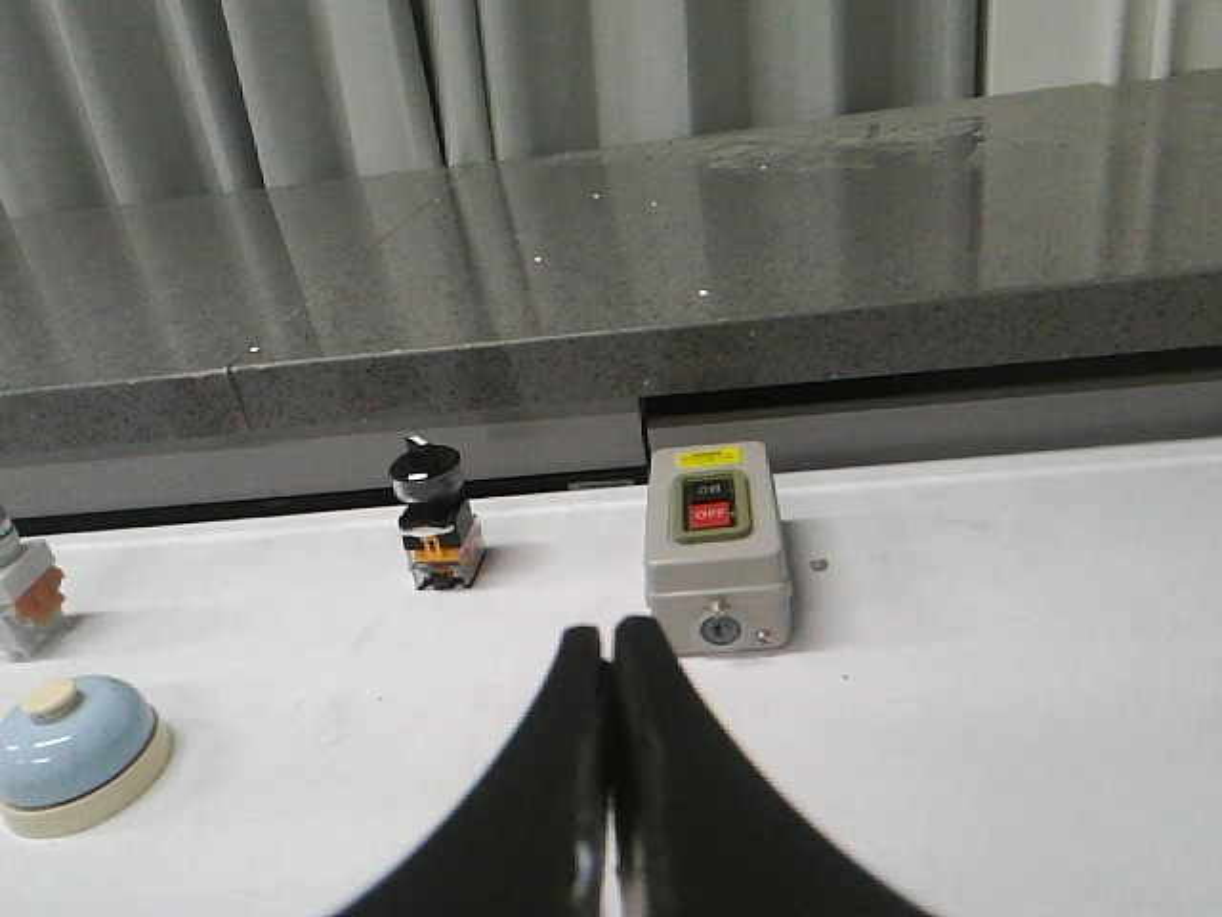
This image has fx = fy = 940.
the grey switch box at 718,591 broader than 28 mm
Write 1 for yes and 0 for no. 1
